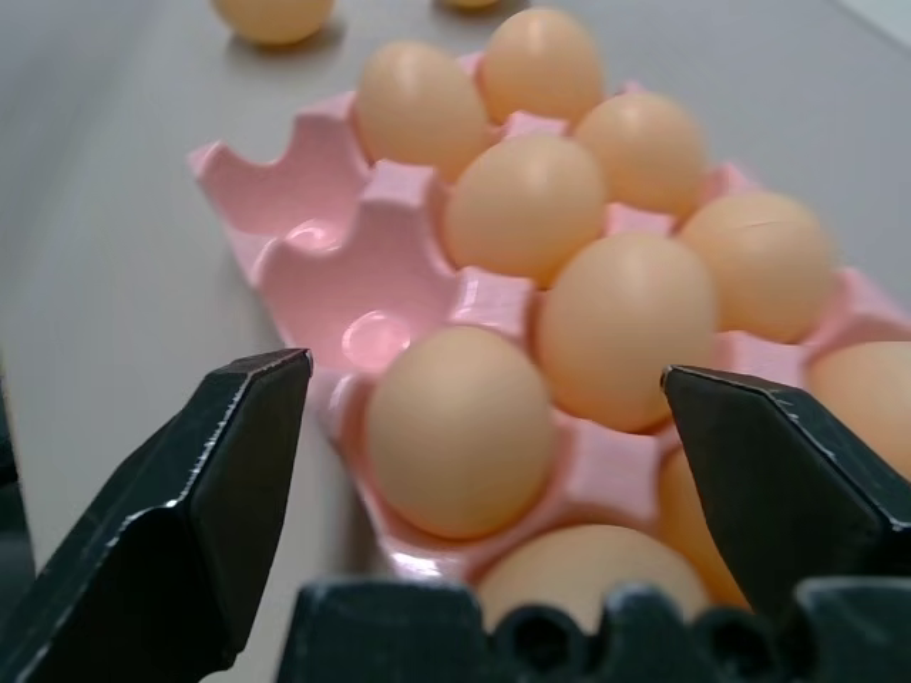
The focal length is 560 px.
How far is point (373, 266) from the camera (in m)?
0.165
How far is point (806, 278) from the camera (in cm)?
13.7
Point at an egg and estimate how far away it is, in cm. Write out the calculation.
Position in the image: (459, 431)
Endpoints: (390, 506), (532, 364)
Span in the image = √((532 − 390)² + (506 − 364)²) = 201 px
Actual span ≈ 4.1 cm
Depth = focal length × actual span ÷ span in the image = 560 × 4.1 ÷ 201 = 11.4 cm
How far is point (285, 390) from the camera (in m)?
0.086
